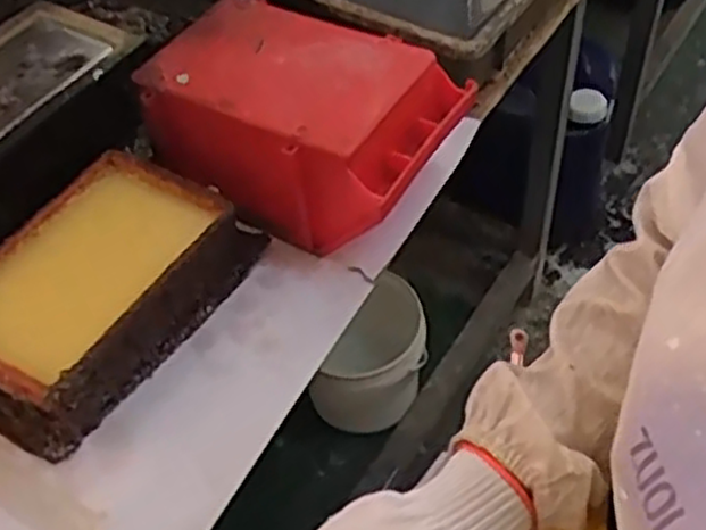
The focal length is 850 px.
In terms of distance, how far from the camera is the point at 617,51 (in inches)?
61.59

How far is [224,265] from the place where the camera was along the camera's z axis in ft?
2.12

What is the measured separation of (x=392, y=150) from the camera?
25.02 inches

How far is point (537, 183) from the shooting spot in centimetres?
142.4

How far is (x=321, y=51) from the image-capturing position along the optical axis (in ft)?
2.23

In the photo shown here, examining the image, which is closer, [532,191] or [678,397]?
[678,397]

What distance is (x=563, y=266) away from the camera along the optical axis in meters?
1.70

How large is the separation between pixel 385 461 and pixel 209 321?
2.305ft

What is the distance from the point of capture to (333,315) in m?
0.64

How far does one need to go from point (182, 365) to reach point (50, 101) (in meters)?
0.26

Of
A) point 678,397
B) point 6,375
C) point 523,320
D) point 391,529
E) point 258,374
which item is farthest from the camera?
point 523,320

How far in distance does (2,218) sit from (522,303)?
1073 mm

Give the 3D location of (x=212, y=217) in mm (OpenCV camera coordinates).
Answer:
(-107, -36, 641)

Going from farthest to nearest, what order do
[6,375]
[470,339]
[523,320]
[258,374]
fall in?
[523,320] > [470,339] > [258,374] > [6,375]

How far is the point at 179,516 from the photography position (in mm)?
555

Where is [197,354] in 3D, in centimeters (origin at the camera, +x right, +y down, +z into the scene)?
(-11.4, 6.5, 62.4)

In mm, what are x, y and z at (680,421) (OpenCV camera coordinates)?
(113, 54, 297)

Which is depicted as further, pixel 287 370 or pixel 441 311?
pixel 441 311

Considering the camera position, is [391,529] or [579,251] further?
[579,251]

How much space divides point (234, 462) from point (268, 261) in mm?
168

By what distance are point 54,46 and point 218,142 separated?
24.8 centimetres

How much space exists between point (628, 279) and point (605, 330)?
0.096ft

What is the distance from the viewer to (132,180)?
0.66m
